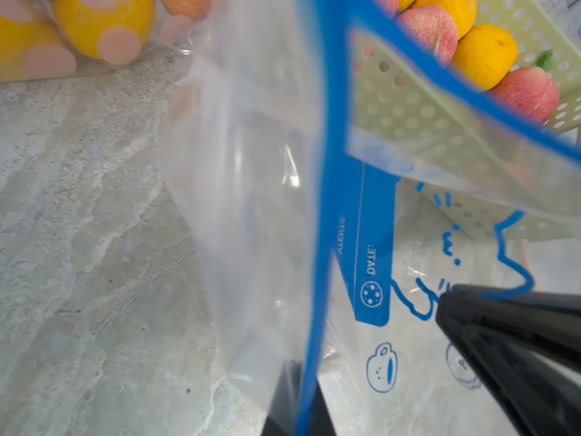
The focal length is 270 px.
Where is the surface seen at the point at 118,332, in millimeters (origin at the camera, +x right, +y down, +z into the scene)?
(-102, 63, 161)

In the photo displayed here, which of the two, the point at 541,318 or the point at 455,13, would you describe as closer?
the point at 541,318

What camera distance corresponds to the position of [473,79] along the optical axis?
0.29m

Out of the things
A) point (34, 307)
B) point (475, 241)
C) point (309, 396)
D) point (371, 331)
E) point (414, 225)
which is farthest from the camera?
point (475, 241)

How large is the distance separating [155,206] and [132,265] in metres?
0.04

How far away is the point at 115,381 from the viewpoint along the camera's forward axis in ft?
0.51

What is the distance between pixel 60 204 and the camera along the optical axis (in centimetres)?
16.6

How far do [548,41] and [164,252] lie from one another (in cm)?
42.6

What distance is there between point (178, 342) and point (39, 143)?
0.471 feet

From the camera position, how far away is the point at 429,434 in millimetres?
211

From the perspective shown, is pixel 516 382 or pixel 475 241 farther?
pixel 475 241

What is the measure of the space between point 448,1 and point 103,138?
331mm

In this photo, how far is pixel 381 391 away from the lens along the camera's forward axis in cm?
20.5

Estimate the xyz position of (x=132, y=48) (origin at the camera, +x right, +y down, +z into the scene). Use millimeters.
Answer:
(-100, -101, 173)

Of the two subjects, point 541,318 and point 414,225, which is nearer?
point 541,318

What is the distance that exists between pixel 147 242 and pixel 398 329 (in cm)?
20.5

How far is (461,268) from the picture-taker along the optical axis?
0.26 metres

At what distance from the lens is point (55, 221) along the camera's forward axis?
16.3cm

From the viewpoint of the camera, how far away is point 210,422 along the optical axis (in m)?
0.17

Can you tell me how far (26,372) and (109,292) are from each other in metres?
0.05

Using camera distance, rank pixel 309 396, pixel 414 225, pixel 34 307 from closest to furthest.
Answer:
pixel 309 396, pixel 34 307, pixel 414 225

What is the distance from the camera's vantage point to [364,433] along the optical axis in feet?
0.64

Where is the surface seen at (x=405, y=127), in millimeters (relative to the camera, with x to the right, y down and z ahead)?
(95, -69, 217)
